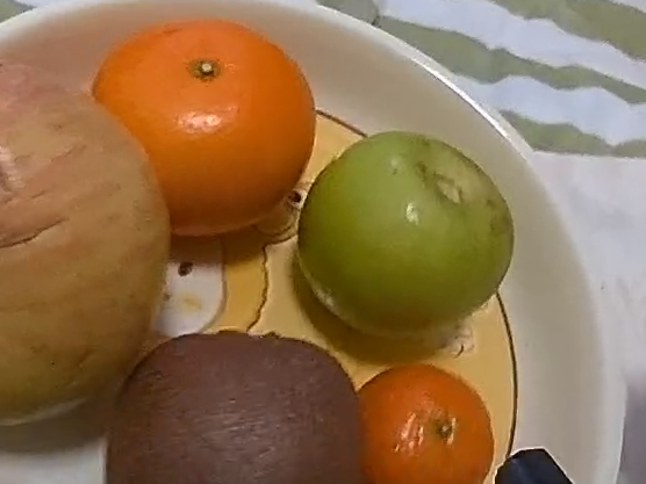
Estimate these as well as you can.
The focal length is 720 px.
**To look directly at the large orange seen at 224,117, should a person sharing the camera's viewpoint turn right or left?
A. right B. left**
B. left

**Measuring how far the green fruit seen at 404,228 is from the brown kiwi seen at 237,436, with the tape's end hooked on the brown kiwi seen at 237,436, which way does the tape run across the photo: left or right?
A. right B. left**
A. right

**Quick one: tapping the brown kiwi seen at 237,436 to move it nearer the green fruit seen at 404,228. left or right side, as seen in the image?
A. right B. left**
B. left

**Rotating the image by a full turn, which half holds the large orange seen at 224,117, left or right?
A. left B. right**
A. left

